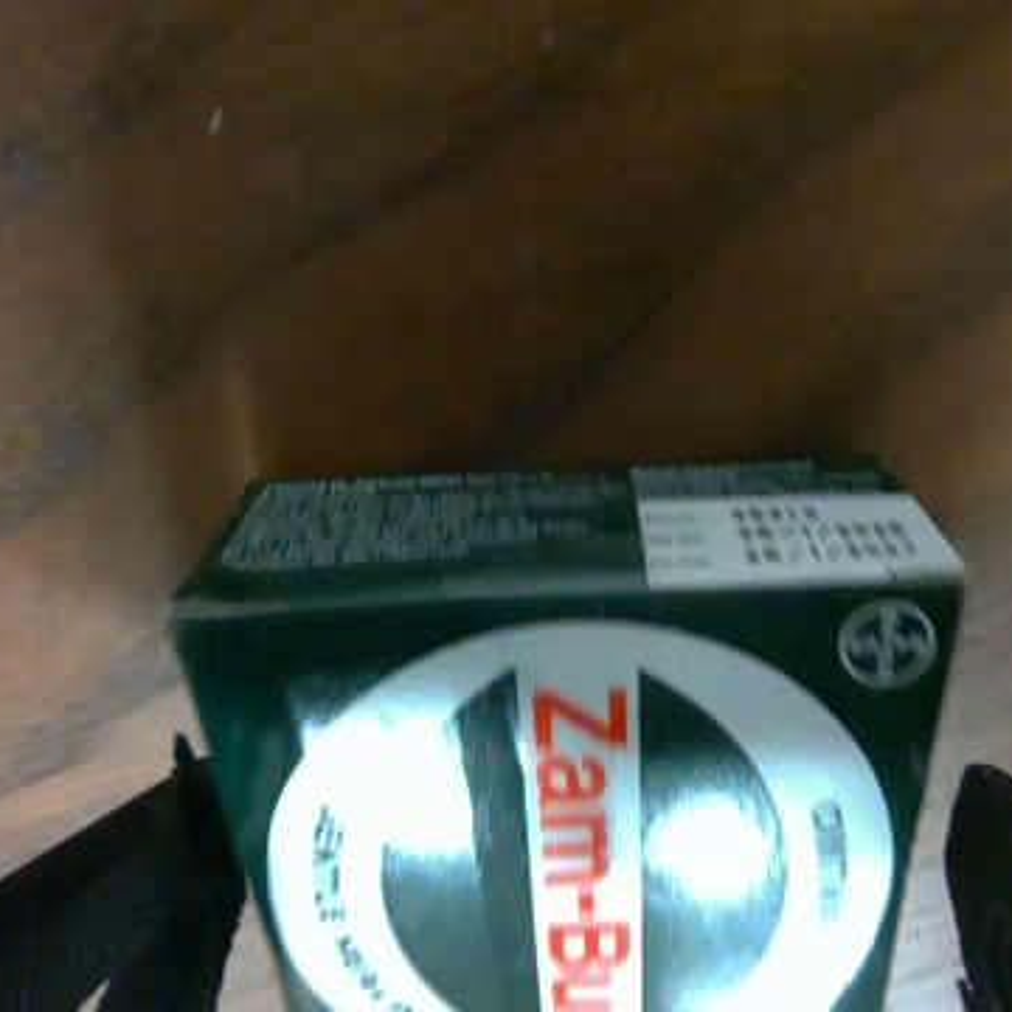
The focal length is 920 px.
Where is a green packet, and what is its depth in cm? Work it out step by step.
Position in the image: (569, 684)
Endpoints: (209, 736), (931, 736)
Size in pixels = 931 - 209 = 722 px
Physical size: about 5.9 cm
Depth = focal length * physical size / size in pixels = 920 * 5.9 / 722 = 7.5 cm
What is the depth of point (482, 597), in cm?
7.0
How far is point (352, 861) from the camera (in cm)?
7.8
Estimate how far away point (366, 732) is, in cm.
7.3
